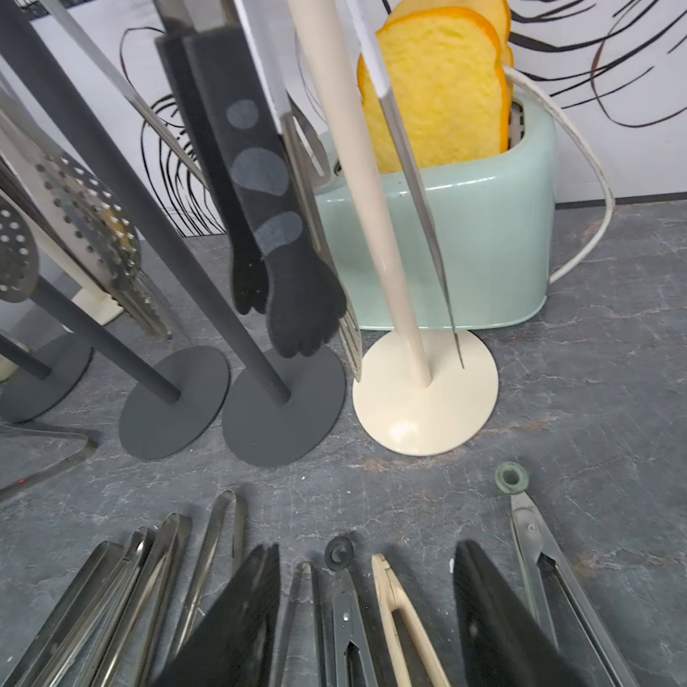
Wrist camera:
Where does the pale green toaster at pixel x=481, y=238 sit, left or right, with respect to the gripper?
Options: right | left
right

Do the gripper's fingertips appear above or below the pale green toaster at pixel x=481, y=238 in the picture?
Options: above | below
below

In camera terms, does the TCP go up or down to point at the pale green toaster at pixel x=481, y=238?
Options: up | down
up

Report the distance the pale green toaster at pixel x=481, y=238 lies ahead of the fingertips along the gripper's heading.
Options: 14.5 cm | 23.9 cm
23.9 cm

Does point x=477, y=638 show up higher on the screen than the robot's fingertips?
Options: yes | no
no

